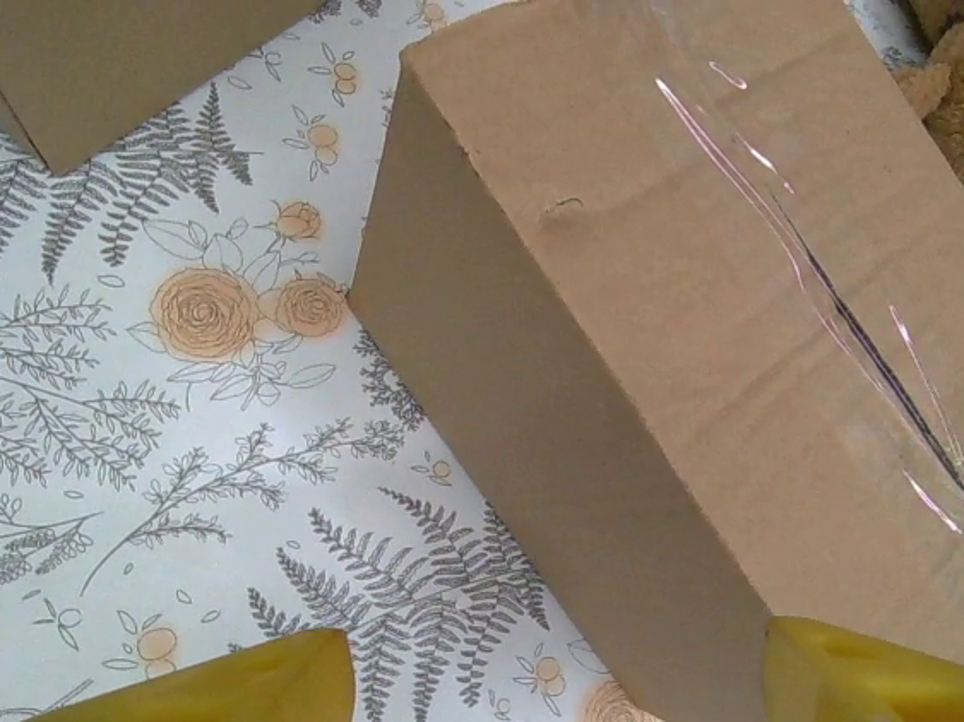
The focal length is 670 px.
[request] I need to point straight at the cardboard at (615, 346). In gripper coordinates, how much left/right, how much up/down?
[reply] Right by 15 mm / up by 20 mm
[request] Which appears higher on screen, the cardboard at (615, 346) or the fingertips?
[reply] The cardboard at (615, 346)
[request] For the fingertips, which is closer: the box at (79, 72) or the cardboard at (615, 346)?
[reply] The cardboard
